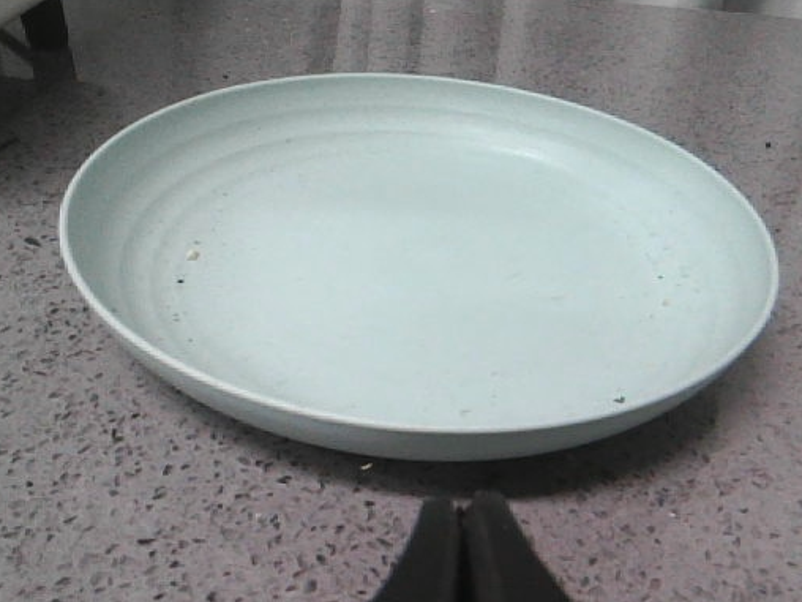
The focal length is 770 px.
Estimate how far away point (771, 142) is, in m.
0.371
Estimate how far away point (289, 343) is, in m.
0.210
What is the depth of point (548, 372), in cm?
21.2
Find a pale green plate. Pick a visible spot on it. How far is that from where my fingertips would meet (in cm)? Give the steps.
Where the fingertips would meet: at (473, 555), depth ≈ 11.7 cm
Pale green plate: at (417, 252), depth ≈ 25.3 cm
Forward = object depth − fingertip depth = 25.3 − 11.7 = 13.6 cm
Right of the fingertips ≈ -1.8 cm
Down from the fingertips ≈ -6.2 cm
Distance = √(forward² + right² + down²) = √(13.6² + (-1.8)² + (-6.2)²) = 15.1 cm
